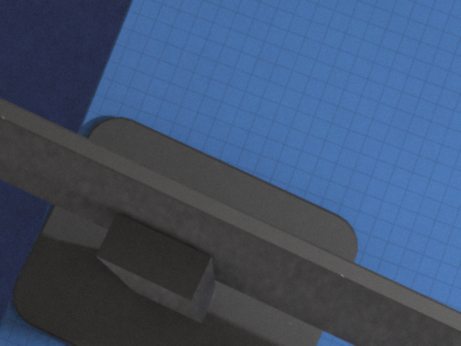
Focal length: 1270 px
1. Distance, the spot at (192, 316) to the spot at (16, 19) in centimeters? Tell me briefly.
Looks like 105 centimeters.
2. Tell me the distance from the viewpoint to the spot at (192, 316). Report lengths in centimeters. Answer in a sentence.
It's roughly 88 centimeters from the lens.
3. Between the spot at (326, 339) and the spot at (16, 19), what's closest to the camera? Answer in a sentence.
That's the spot at (326, 339).
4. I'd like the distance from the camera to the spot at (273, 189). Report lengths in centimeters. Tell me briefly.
Depth: 94 centimeters.
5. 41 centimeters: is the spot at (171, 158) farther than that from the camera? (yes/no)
yes
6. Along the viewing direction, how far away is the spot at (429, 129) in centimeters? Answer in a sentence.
I'd estimate 96 centimeters.
